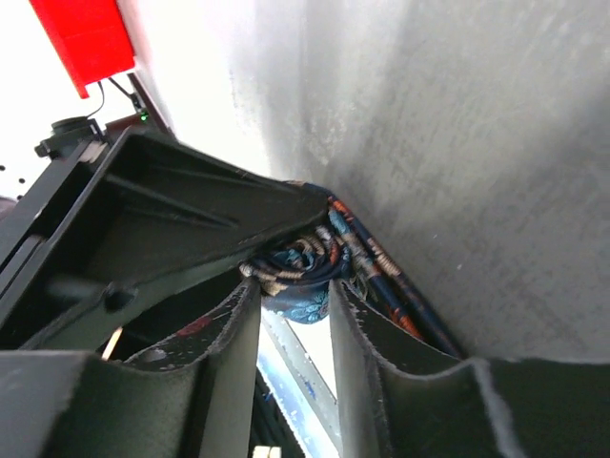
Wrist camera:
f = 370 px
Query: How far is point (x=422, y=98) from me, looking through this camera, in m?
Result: 0.085m.
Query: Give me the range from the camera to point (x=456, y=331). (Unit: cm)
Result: 11.4cm.
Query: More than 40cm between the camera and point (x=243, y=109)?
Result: Nope.
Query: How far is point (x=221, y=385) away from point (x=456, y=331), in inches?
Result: 3.2in.
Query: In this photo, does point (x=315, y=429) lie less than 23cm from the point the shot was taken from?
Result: Nope.
